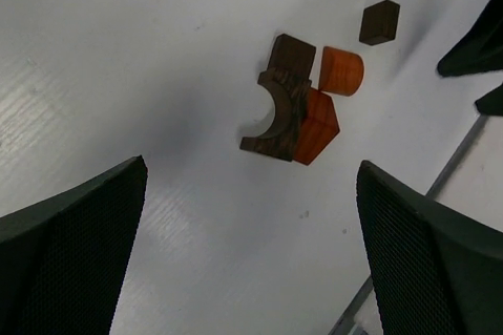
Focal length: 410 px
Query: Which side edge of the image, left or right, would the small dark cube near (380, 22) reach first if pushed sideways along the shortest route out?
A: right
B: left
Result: A
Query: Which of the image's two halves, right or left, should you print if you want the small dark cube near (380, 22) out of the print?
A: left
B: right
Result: A
